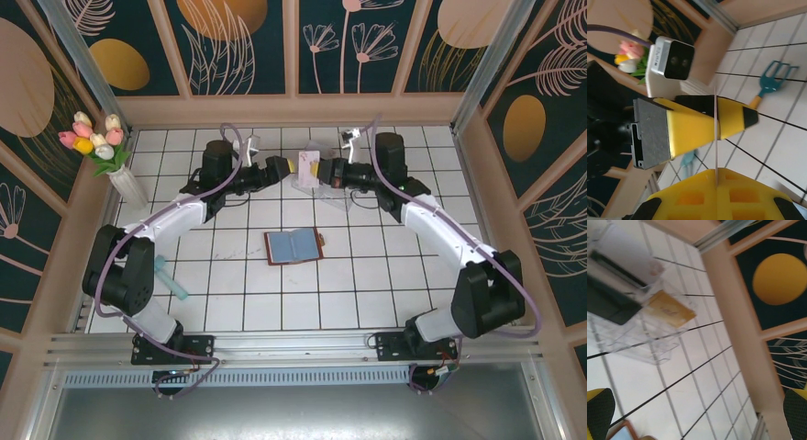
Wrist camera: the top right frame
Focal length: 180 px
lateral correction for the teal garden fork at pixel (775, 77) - right
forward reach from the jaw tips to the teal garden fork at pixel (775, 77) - 38 cm
